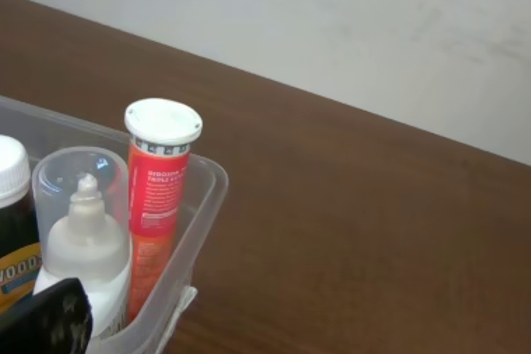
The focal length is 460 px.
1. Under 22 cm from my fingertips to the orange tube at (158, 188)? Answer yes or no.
yes
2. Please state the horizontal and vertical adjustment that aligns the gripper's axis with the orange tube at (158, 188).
left: 7.0 cm, then down: 4.0 cm
